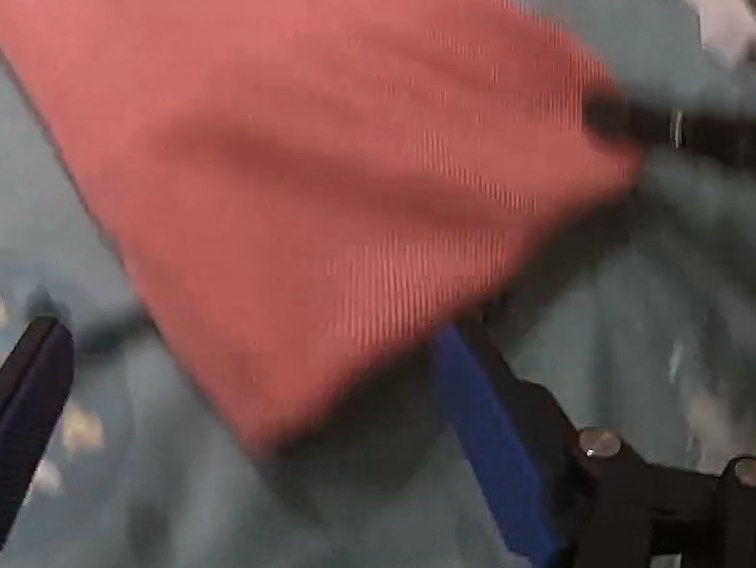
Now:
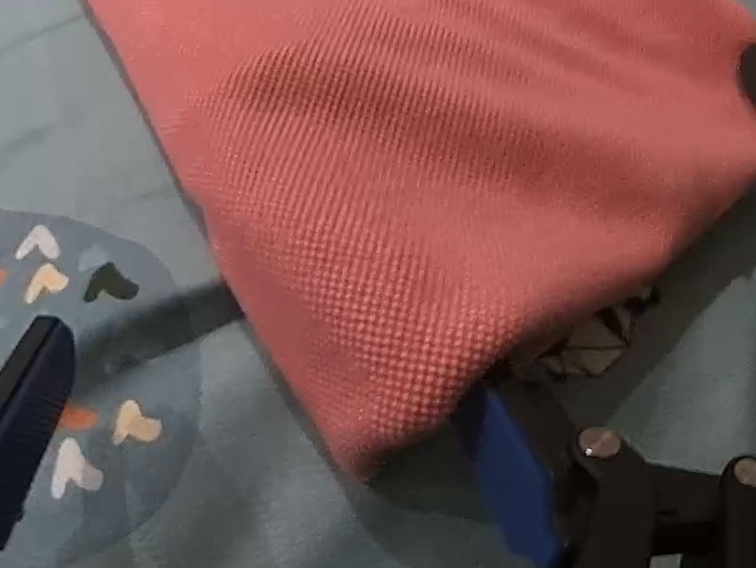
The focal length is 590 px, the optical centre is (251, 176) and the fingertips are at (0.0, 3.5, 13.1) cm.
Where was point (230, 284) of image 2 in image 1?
[147, 305]
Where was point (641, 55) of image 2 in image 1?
[496, 98]
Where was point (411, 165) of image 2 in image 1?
[300, 200]
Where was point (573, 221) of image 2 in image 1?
[435, 244]
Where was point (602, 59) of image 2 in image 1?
[462, 103]
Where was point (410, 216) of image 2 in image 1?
[299, 245]
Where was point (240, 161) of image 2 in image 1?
[150, 196]
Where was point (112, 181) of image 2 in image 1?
[36, 214]
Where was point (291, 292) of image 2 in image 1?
[201, 311]
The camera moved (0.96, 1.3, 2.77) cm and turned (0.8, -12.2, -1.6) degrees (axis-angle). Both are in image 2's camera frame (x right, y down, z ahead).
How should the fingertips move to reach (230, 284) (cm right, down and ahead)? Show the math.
In image 1: (147, 305)
Lens distortion: too large to triangulate
Depth: about 13.0 cm
Right of the camera = (x - centre x) * depth / focal length = (230 - 251) * 13.0 / 590 = -0.5 cm
Down from the camera = (y - centre y) * depth / focal length = (284 - 176) * 13.0 / 590 = 2.4 cm
Offset = (right, down, depth) - fingertips = (-0.5, 2.4, 13.0) - (0.0, 3.5, 13.1) = (-0.5, -1.1, -0.1) cm
Between the fingers? maybe
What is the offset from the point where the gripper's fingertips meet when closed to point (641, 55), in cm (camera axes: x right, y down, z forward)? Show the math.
In image 1: (496, 98)
Lens distortion: too large to triangulate
Depth: about 14.3 cm
Right of the camera: about 11.5 cm
Down from the camera: about -3.6 cm
Offset = (right, down, depth) - fingertips = (11.5, -3.6, 14.3) - (0.0, 3.5, 13.1) = (11.5, -7.1, 1.2) cm
Between the fingers? no
